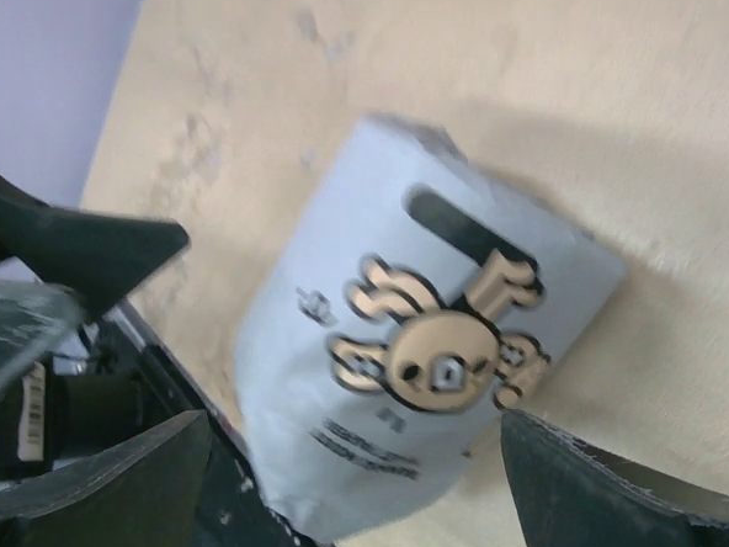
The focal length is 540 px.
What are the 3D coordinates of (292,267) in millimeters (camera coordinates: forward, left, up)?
(174, 24, 2)

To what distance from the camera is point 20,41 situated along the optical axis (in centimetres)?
51.3

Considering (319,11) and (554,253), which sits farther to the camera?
(319,11)

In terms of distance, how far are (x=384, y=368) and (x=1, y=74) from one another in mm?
552

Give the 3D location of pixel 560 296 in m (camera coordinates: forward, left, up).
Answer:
(0.165, -0.060, -0.007)

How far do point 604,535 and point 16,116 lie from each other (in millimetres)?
631

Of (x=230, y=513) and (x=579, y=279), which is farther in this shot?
(x=230, y=513)

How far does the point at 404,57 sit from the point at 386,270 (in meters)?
0.186

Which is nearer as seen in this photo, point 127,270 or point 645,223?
point 645,223

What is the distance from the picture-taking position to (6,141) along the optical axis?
540 millimetres

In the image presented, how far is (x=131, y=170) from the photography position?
1.660ft

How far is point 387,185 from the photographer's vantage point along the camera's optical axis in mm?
154

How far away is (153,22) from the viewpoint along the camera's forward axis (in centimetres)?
51.8

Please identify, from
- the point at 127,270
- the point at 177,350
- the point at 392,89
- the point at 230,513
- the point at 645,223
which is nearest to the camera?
the point at 645,223

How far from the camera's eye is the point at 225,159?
0.400 m

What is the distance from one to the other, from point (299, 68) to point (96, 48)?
0.326 m

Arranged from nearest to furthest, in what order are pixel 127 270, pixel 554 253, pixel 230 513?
pixel 554 253 < pixel 127 270 < pixel 230 513

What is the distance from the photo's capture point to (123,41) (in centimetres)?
56.9

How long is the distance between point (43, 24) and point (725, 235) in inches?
23.55

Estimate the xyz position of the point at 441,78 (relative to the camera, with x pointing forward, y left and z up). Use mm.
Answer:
(277, -39, 100)

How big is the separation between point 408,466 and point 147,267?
6.28 inches

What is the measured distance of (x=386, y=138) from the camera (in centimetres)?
15.9

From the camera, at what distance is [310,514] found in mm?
176
